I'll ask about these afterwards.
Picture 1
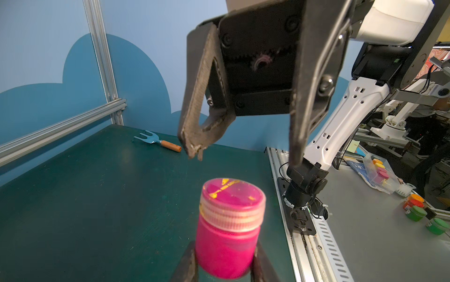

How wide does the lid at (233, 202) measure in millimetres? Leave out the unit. 32
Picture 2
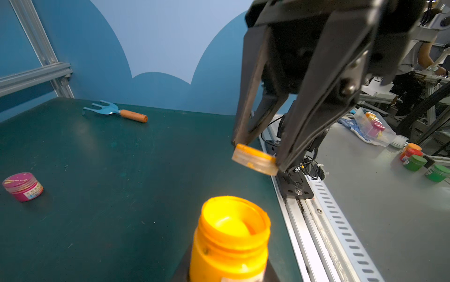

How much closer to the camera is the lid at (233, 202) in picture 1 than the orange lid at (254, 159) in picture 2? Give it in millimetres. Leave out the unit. 34
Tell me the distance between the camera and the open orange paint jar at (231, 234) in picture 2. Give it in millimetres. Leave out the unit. 62
